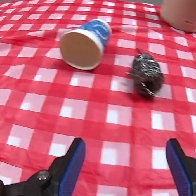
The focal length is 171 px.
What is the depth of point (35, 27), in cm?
34.8
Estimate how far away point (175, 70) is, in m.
0.310
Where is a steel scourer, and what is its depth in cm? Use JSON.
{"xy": [147, 73], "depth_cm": 23.8}
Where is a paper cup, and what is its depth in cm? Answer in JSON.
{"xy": [86, 47], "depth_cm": 24.9}
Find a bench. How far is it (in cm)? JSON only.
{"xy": [117, 120], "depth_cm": 23.1}
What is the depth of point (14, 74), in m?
0.255
